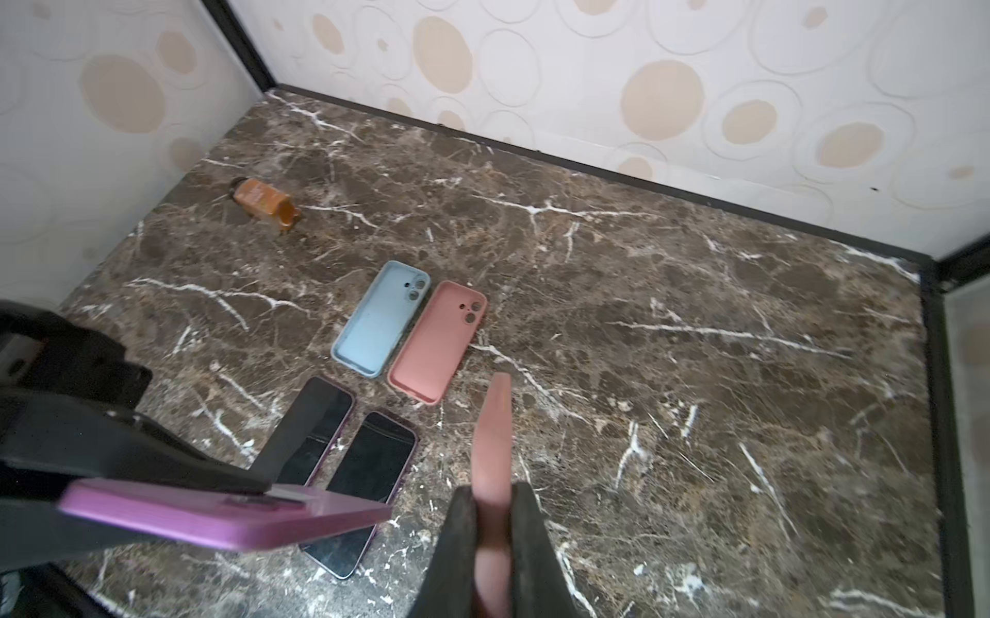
Q: Given a maximum jaw aperture of 10cm, is the salmon-pink silicone phone case at 424,367 too wide to be grasped between the jaws?
A: no
Q: Looking at the picture, is the purple phone at 376,460 down or up from the blue case at 369,338? Just say which.
A: down
Q: Tell me whether the salmon-pink silicone phone case at 424,367 needs to go down or up in the image to reach the purple phone at 376,460.
A: down
